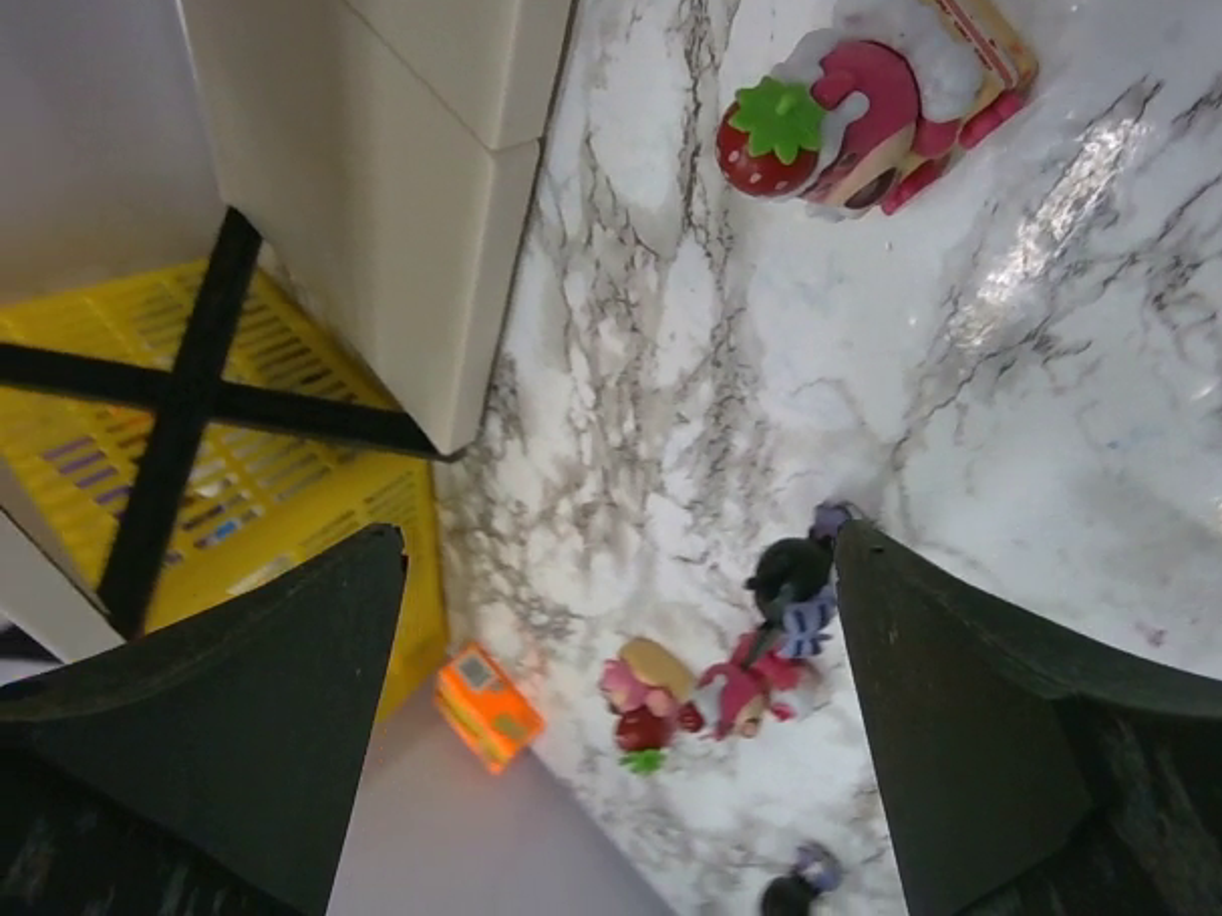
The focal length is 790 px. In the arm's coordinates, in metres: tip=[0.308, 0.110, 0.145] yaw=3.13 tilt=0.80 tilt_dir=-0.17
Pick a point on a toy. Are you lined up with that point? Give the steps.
Toy: pixel (919, 69)
Where the gripper would land if lowered vertically: (960, 278)
Offset right in the picture ≈ -0.009 m
Offset up in the picture ≈ 0.060 m
Picture right, in the arm's axes = (cos(yaw), sin(yaw)) = (cos(3.13), sin(3.13)) = (-1.000, 0.012)
Picture up, in the arm's axes = (-sin(yaw), cos(yaw)) = (-0.012, -1.000)
Move = offset right · picture right + offset up · picture up = -0.009 · (-1.000, 0.012) + 0.060 · (-0.012, -1.000) = (0.008, -0.060) m
New position = tip + move = (0.308, 0.110) + (0.008, -0.060) = (0.316, 0.050) m
Length of the move = √(0.008² + (-0.060)²) = 0.061 m
Lined up (within 0.02 m)? 0.061 ≥ 0.02, so no
